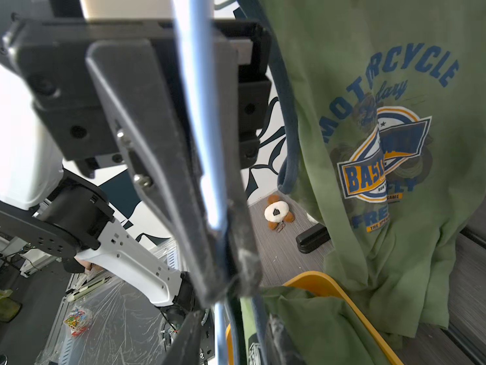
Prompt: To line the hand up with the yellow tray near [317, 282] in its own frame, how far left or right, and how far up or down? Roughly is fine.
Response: Right 0.15m, down 0.25m

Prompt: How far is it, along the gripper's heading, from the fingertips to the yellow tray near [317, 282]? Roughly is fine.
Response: 0.26m

